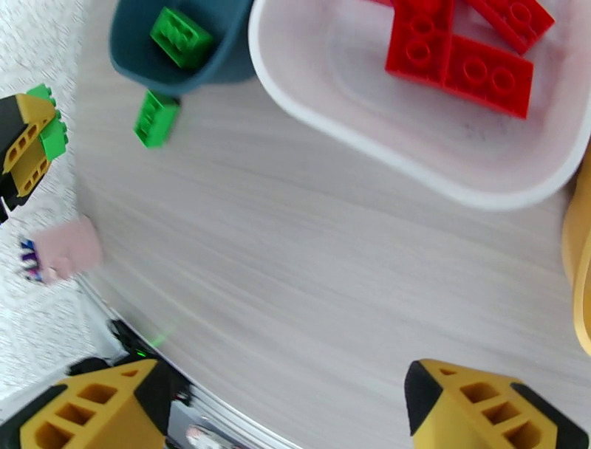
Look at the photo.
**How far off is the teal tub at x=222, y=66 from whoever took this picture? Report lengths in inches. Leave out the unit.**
6.0

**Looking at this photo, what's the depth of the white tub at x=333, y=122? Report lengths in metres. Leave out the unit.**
0.122

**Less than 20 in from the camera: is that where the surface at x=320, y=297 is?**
yep

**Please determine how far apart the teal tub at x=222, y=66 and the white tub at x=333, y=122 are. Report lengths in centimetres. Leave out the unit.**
7.9

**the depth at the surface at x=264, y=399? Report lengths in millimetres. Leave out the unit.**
307

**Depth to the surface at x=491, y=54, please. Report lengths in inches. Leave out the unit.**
4.2

